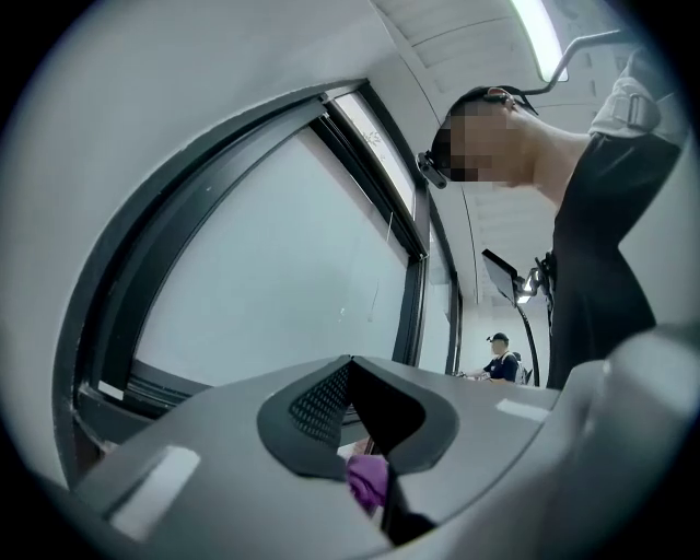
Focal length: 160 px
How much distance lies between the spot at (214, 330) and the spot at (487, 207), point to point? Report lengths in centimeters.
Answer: roughly 205.6cm
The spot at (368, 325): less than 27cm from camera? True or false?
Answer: false
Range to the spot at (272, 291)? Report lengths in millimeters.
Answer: Depth: 329mm.
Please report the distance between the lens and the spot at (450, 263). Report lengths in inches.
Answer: It's roughly 85.6in from the lens.
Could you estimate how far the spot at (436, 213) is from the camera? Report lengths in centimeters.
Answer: 155.3cm.
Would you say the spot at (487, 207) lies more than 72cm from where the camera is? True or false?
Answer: true
